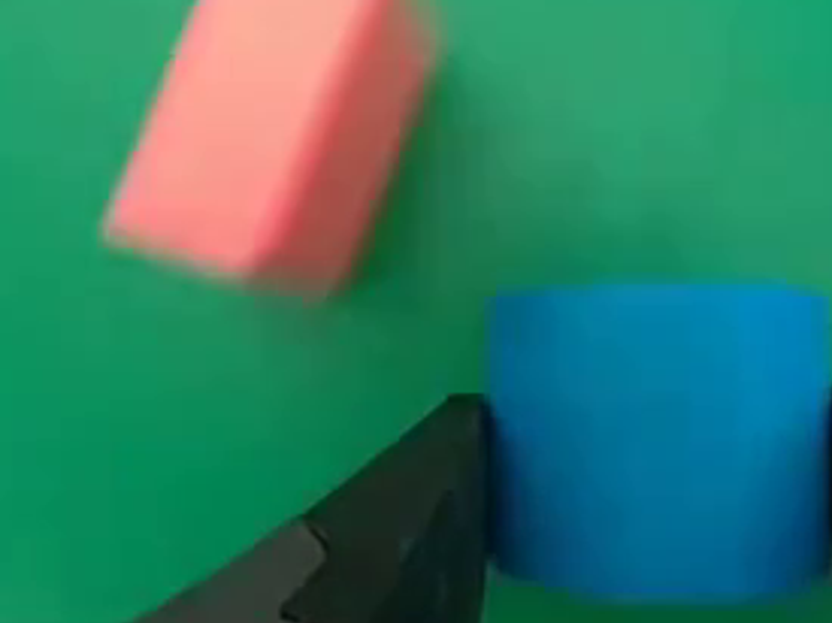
<question>Which side of the rounded blue block seen at column 655, row 437 is the midpoint between the rounded blue block seen at column 655, row 437 and the pink block seen at column 270, row 86, left or right?</question>
<answer>Left</answer>
<question>Which way, leftward or rightward in the camera's view, must the rounded blue block seen at column 655, row 437 be slid to knock into the pink block seen at column 270, row 86?</question>
<answer>Leftward</answer>
